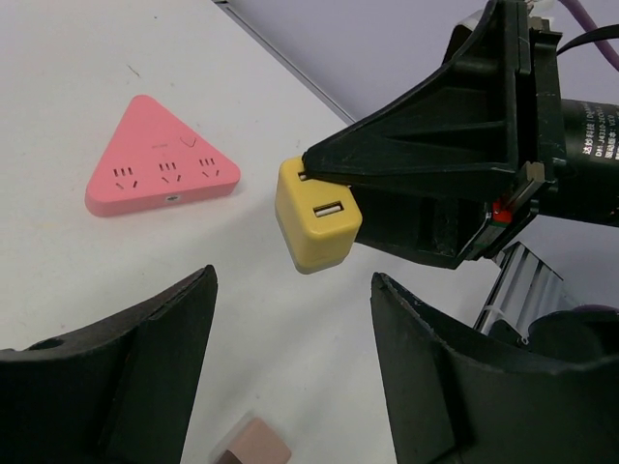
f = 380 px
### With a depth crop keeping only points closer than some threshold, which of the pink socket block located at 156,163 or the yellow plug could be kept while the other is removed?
the yellow plug

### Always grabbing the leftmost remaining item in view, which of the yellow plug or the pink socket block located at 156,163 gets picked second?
the yellow plug

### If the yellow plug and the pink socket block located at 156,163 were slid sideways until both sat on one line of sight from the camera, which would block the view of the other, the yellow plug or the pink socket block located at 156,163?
the yellow plug

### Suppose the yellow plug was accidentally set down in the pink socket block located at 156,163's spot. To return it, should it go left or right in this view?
right

